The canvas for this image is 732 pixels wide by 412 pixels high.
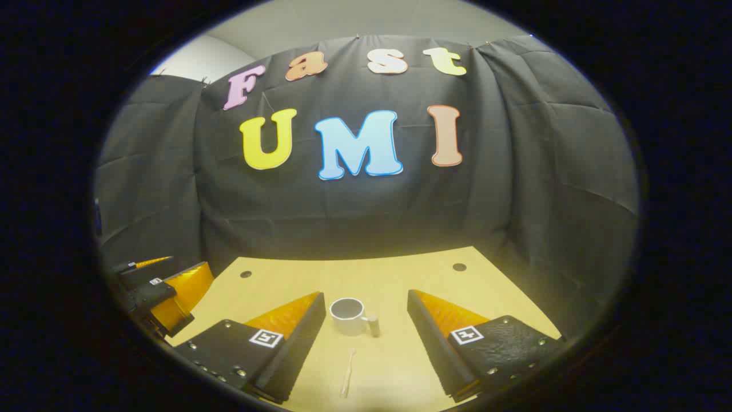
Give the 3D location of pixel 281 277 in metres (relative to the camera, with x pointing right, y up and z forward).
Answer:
(-0.265, -0.206, 0.573)

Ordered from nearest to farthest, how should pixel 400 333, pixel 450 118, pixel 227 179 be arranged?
pixel 400 333 < pixel 450 118 < pixel 227 179

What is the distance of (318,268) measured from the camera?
0.645 meters

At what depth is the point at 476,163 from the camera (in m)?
0.664

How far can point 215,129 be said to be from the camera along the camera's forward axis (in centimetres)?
68.0

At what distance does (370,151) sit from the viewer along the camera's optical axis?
685 millimetres

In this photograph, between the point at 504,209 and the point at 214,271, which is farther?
the point at 214,271

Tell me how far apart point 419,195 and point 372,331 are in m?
0.599

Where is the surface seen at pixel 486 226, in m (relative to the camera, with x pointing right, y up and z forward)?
(0.606, -0.013, 0.754)

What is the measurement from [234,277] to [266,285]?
0.489ft

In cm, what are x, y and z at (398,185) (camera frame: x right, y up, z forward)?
(15.5, 17.5, 72.2)

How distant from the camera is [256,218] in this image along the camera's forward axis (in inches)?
32.83

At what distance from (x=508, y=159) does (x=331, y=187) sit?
33.15 inches

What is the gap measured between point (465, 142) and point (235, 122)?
1.100 meters

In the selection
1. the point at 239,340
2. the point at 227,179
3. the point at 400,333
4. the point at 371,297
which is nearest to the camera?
the point at 239,340

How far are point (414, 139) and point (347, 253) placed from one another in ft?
2.048

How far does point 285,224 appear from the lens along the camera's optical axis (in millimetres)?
829

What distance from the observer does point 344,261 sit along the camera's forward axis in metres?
0.688

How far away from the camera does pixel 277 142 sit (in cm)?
70.0

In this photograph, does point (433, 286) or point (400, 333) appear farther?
point (433, 286)

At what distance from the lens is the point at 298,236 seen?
33.21 inches

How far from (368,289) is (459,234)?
523 mm

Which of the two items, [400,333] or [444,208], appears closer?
[400,333]
